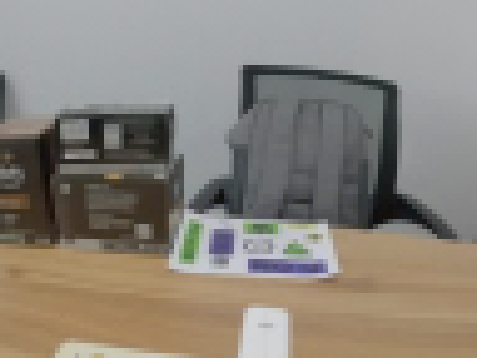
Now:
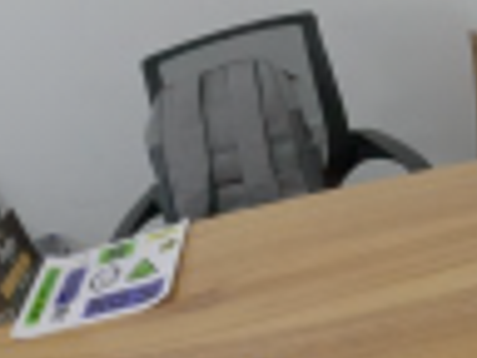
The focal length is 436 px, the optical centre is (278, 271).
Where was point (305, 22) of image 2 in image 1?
[389, 91]
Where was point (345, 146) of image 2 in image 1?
[385, 202]
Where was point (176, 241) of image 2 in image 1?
[322, 236]
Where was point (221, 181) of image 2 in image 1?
[292, 197]
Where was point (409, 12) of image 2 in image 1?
[454, 105]
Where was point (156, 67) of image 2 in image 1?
[252, 77]
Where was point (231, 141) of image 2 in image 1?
[311, 167]
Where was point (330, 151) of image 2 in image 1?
[374, 202]
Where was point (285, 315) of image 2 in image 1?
[427, 311]
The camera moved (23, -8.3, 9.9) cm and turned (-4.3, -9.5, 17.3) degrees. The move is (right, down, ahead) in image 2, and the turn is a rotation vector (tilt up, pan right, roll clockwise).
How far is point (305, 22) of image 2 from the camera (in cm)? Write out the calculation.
Match in image 1: (389, 91)
Lens distortion: too large to triangulate
Depth ~ 85.3 cm
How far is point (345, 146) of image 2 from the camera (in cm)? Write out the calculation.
Match in image 1: (385, 202)
Lens distortion: too large to triangulate
Depth ~ 92.7 cm
